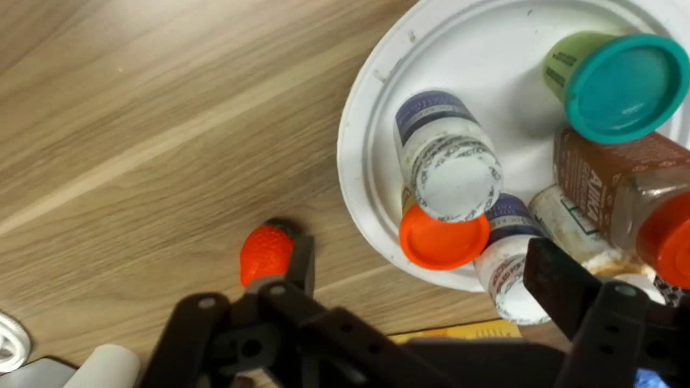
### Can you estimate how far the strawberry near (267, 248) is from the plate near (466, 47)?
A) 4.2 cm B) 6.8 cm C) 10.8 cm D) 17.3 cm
D

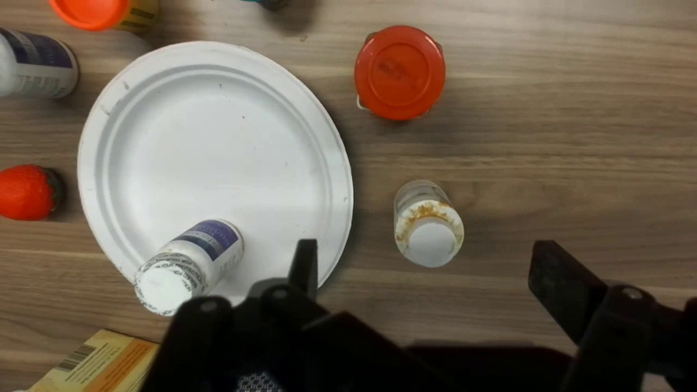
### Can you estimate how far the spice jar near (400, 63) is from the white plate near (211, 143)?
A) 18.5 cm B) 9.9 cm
A

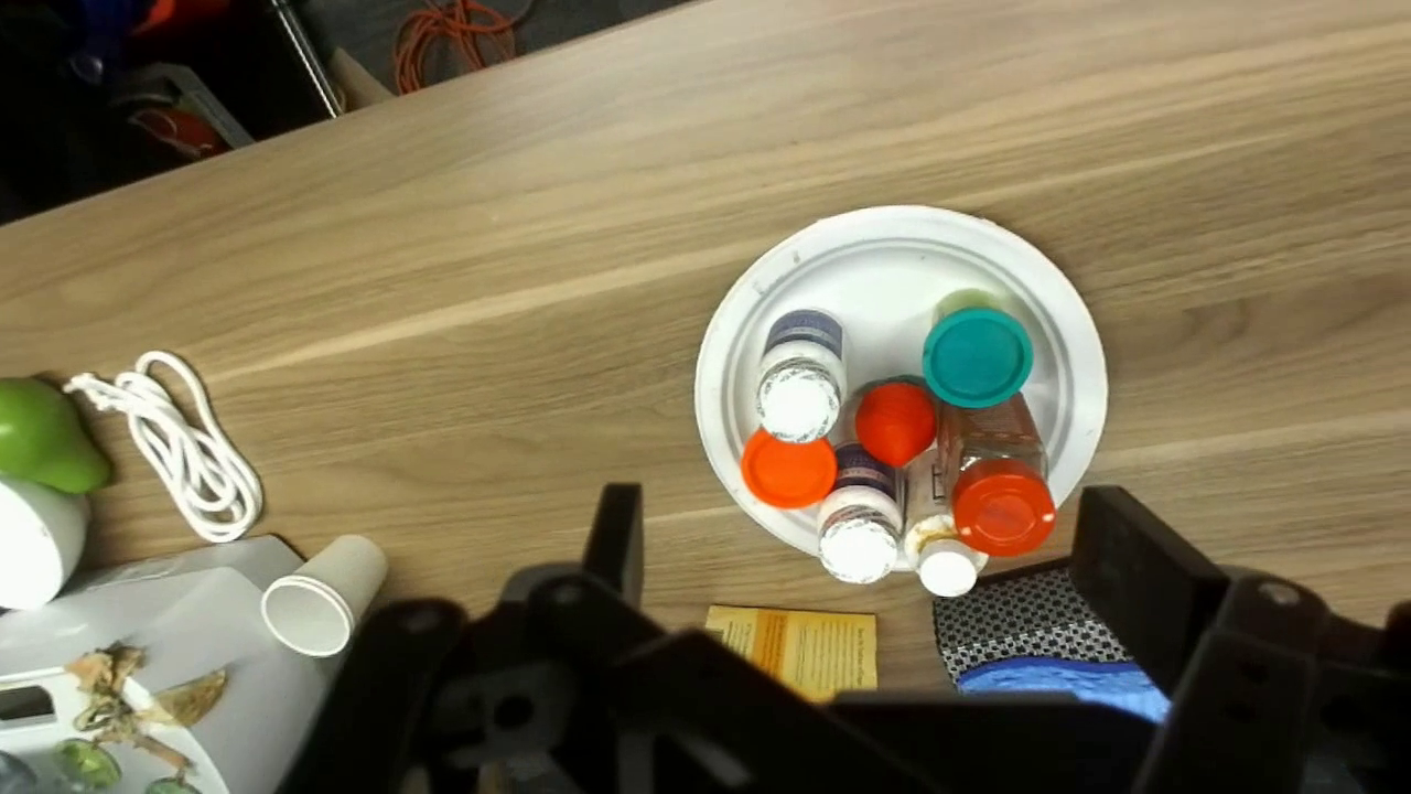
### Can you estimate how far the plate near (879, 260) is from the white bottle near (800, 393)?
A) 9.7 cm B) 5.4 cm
A

